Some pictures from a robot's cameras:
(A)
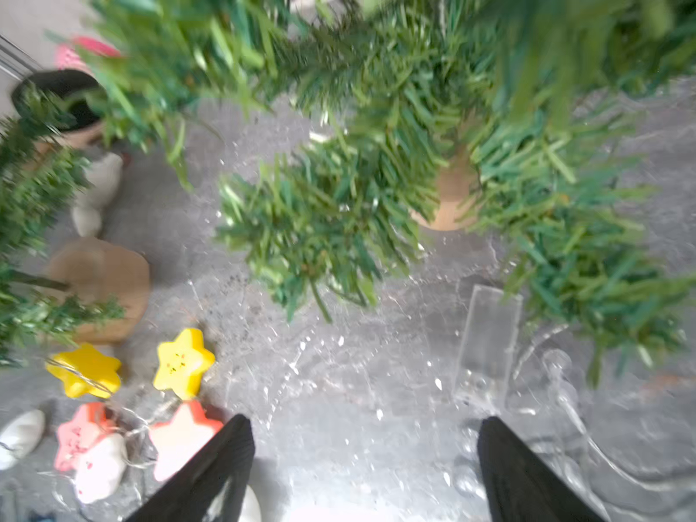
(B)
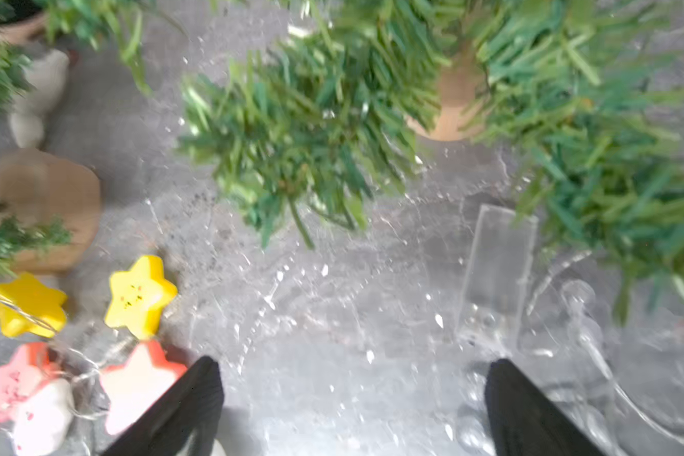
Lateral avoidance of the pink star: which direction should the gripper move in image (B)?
right
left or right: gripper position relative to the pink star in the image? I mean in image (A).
right
